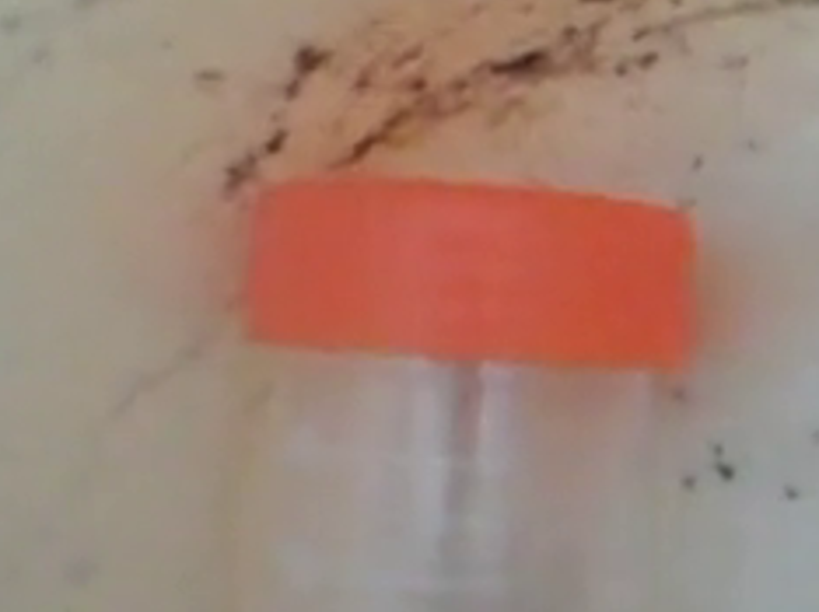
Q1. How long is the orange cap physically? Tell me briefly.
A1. That's around 1.3 inches.

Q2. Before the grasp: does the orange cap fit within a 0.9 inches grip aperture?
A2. yes

